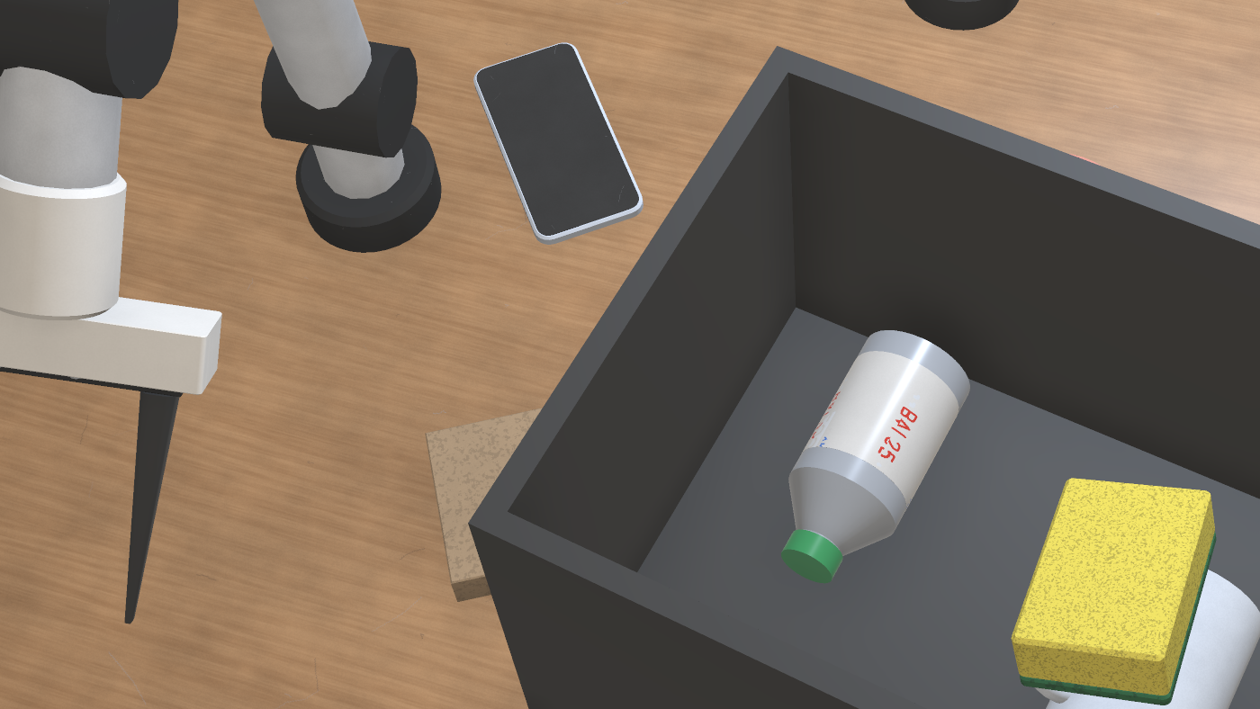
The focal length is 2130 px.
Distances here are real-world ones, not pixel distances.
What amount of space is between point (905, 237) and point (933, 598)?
0.19 metres

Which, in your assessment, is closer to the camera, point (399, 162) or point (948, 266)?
point (948, 266)

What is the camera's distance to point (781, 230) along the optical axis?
115.9 cm

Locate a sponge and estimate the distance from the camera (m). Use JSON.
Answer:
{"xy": [1116, 590], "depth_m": 0.993}

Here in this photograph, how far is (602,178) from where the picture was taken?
130.0 cm

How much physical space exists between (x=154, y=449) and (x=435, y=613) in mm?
271

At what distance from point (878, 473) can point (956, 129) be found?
0.19 meters

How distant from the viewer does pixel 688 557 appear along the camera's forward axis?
45.98 inches

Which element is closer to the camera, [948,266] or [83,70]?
[83,70]

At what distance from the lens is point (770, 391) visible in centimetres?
121.8

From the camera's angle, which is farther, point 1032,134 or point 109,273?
point 1032,134

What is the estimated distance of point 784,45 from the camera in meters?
1.35

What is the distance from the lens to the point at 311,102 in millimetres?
1196

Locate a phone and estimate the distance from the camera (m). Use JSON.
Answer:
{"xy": [557, 143], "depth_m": 1.317}

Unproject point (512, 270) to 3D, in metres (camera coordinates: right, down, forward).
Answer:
(-0.070, -0.051, 1.280)

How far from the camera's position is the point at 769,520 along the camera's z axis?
1175 mm

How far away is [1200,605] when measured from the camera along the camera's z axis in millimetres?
1044

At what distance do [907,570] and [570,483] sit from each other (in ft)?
0.78

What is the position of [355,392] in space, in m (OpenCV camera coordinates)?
(-0.160, 0.022, 1.245)
